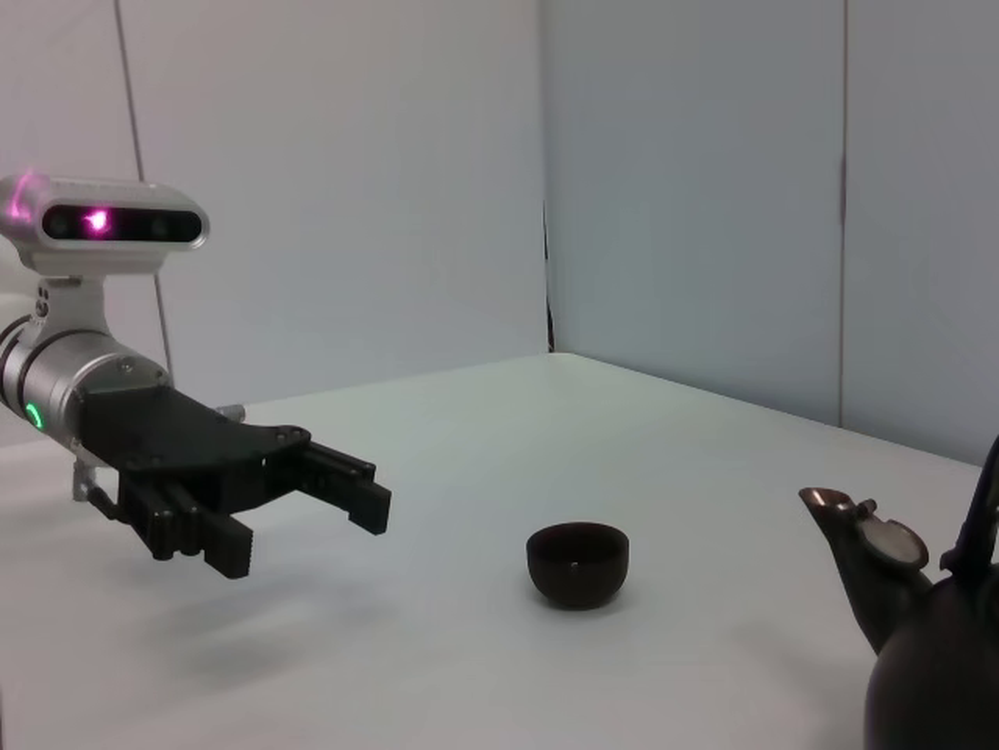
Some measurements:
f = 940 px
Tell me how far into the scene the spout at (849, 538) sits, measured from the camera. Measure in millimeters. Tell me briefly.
From the viewpoint of this photo, the spout at (849, 538) is 324 mm away.
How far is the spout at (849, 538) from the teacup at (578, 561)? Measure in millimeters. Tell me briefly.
From the spout at (849, 538) to the teacup at (578, 561) it is 178 mm.
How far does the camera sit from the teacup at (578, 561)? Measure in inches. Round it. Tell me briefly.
The z-distance from the camera to the teacup at (578, 561) is 19 in.
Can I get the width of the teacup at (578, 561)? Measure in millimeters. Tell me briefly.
The breadth of the teacup at (578, 561) is about 48 mm.
